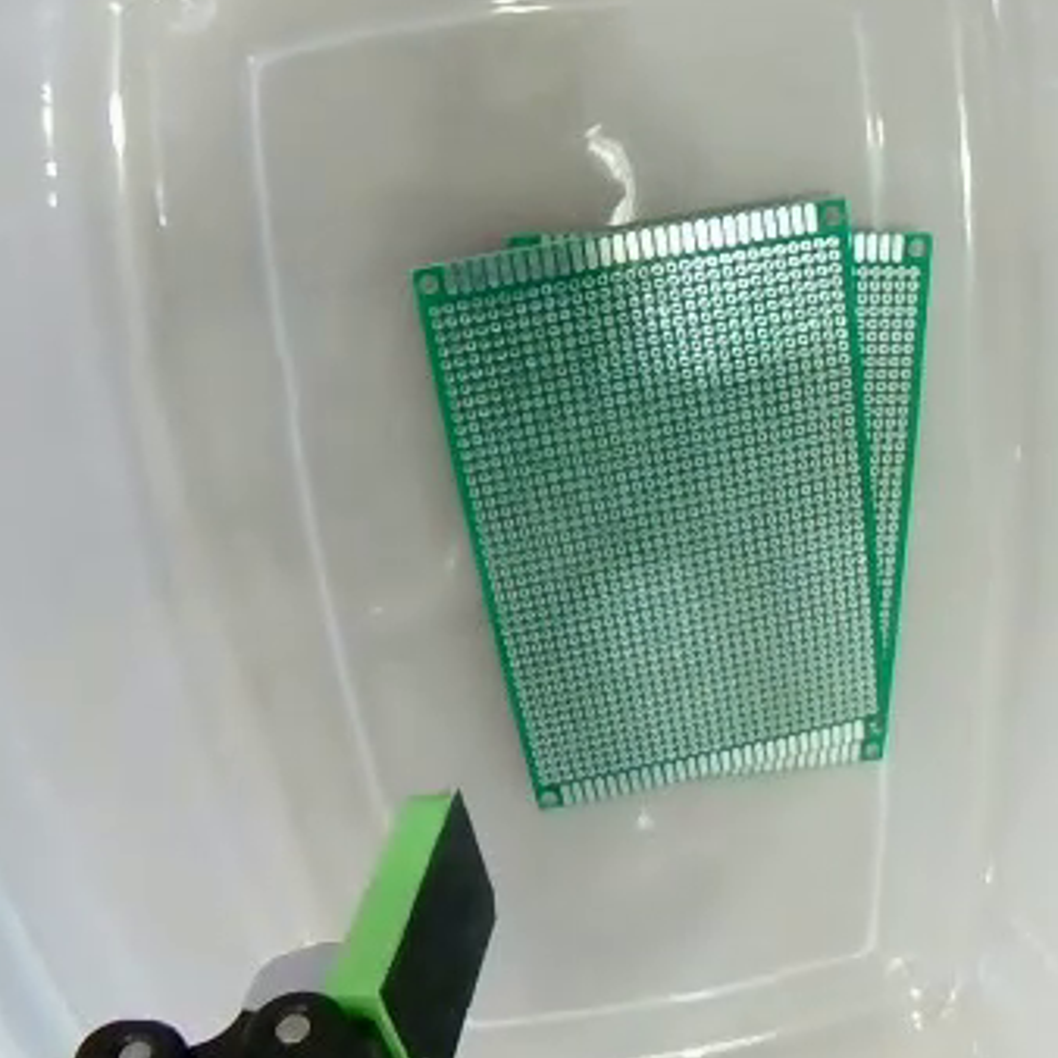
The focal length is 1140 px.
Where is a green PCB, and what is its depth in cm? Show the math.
Pixel: (652, 386)
Endpoints: (471, 535), (867, 474)
Size in pixels = sqrt((867 - 471)^2 + (535 - 474)^2) = 401 px
True size: about 8.1 cm
Depth = focal length * true size / size in pixels = 1140 * 8.1 / 401 = 23.0 cm
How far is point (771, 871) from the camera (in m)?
0.266
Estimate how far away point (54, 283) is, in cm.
18.8
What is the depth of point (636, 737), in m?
0.244
